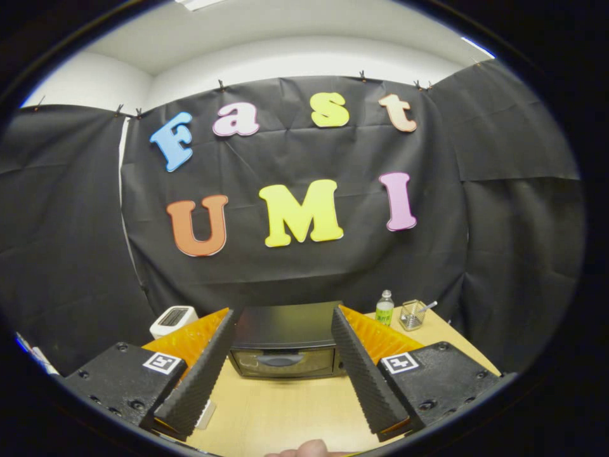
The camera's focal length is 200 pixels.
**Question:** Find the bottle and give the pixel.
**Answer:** (384, 308)

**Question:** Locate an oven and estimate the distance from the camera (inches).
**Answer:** (283, 346), 16 inches

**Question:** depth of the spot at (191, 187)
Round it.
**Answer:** 32 inches.

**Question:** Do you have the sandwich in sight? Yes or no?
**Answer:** No.

